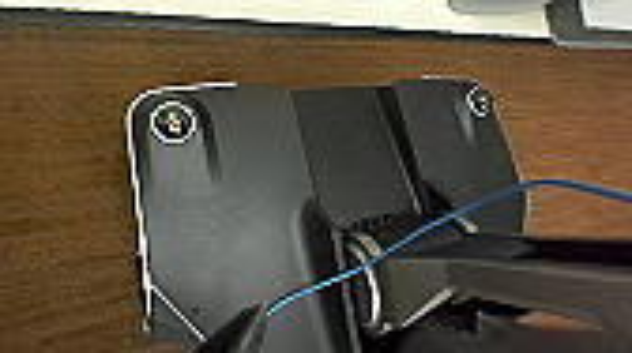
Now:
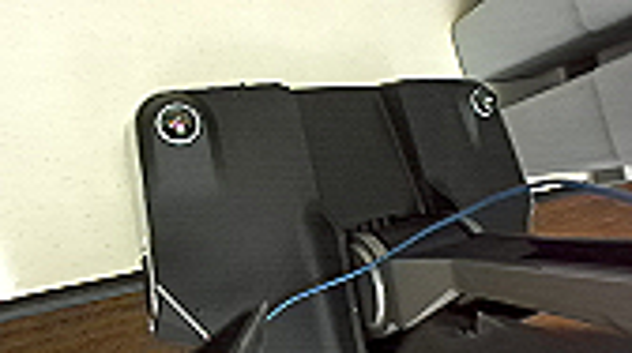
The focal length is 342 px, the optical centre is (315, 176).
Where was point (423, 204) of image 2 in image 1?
[419, 204]
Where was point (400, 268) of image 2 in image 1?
[395, 268]
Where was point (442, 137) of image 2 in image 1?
[438, 137]
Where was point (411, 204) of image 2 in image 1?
[408, 204]
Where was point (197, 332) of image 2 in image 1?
[192, 332]
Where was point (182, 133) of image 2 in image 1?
[177, 132]
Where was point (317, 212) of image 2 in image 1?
[313, 211]
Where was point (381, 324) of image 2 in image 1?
[377, 324]
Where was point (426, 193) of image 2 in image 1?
[423, 193]
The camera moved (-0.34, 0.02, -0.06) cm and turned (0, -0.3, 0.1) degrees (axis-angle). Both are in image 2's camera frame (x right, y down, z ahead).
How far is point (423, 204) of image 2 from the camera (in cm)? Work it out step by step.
Same point in image 1: (419, 204)
Lens distortion: small
Without the rotation = (419, 204) rotated by (0, 0.3, -0.1) degrees = (421, 204)
Disparity in x = 421 - 423 = -2 px, too small to triangulate
Depth: about 55.6 cm
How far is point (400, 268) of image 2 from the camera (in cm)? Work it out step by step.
Same point in image 1: (395, 268)
Lens distortion: small
Without the rotation = (395, 268) rotated by (0, 0.3, -0.1) degrees = (397, 268)
Disparity in x = 397 - 400 = -3 px, too small to triangulate
Depth: about 36.4 cm
